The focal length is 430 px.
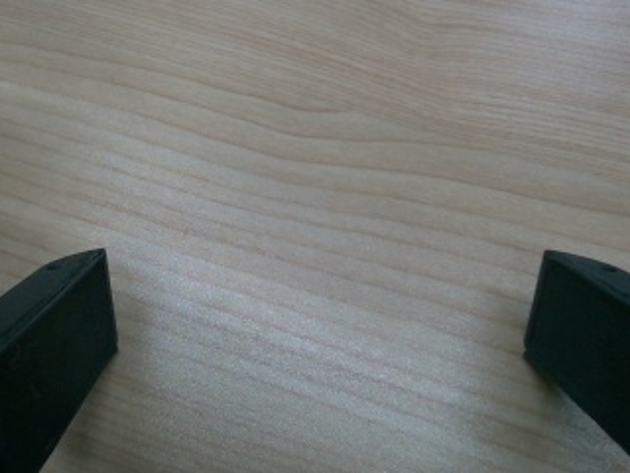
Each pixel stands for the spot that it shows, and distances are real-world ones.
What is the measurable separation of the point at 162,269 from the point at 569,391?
0.094 m

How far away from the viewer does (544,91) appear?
0.144 metres

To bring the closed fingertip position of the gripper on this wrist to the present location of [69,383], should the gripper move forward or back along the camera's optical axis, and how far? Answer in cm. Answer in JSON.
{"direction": "back", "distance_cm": 4.4}

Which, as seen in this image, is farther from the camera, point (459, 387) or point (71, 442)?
point (459, 387)

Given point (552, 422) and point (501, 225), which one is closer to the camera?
point (552, 422)

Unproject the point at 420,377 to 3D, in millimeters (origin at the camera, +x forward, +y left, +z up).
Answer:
(104, -25, -34)

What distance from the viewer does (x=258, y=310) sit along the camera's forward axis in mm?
108

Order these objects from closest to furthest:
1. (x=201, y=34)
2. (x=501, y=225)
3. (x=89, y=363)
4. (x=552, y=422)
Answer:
(x=89, y=363) → (x=552, y=422) → (x=501, y=225) → (x=201, y=34)

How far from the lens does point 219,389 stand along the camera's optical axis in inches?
3.93

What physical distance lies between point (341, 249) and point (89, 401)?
0.231 feet

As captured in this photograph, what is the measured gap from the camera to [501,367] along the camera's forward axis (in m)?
0.106

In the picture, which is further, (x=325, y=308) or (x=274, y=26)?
(x=274, y=26)

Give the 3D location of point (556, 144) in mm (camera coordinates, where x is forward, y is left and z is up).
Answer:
(136, -73, 28)

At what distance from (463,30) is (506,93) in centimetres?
3.0

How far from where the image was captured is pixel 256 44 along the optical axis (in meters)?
0.146

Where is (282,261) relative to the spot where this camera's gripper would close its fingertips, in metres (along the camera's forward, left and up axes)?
(0.002, 0.009, 0.000)

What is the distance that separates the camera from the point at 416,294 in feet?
0.370

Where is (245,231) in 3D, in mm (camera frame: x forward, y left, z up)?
(117, 20, 1)

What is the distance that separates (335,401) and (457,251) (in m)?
0.051

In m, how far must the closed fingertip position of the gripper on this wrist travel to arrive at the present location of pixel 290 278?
0.008

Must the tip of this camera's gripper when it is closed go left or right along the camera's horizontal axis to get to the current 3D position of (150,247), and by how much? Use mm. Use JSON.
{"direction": "left", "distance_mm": 45}

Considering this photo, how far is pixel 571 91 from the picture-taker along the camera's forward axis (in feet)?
0.474

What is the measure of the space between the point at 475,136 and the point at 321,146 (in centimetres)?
4.7

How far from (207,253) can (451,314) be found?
0.065 m

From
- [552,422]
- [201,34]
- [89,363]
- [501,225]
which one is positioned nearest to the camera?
[89,363]

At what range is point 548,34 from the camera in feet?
0.508

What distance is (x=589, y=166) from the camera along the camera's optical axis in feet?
0.436
